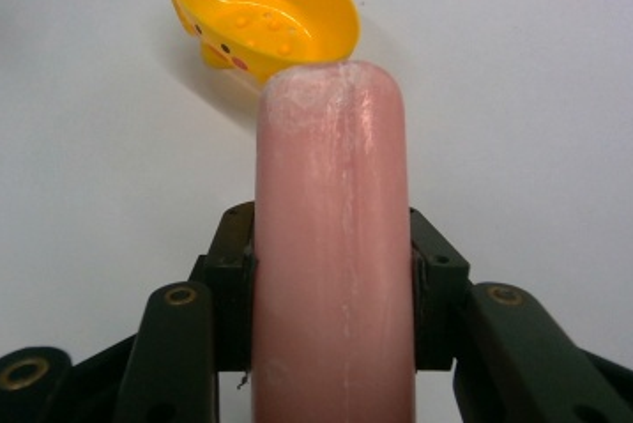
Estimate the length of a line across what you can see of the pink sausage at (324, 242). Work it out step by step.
Real size ≈ 3.1 cm
Edges: (255, 242), (409, 242)
Size in pixels = 409 - 255 = 154 px
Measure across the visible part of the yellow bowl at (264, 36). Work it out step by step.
Real size ≈ 8.7 cm
Edges: (200, 40), (356, 40)
Size in pixels = 356 - 200 = 156 px
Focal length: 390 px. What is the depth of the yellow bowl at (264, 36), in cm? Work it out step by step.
Depth = focal length · real size / size in pixels = 390 · 8.7 / 156 = 21.7 cm
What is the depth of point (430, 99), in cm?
23.9
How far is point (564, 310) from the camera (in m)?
0.19
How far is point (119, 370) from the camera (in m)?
0.07
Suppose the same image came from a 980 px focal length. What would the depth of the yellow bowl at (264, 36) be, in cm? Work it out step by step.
Depth = focal length · real size / size in pixels = 980 · 8.7 / 156 = 54.7 cm
